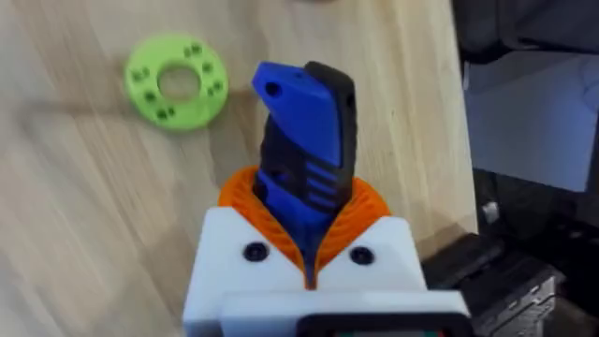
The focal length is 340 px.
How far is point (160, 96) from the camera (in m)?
0.306
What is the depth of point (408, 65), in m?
0.434
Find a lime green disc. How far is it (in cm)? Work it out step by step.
Location: (167, 51)
Edge pixels: (124, 82), (227, 82)
Size in pixels = 227 − 124 = 103 px
True size ≈ 8.8 cm
Distance from the camera = focal length × true size ÷ size in pixels = 340 × 8.8 ÷ 103 = 29.0 cm
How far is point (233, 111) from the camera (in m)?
0.355
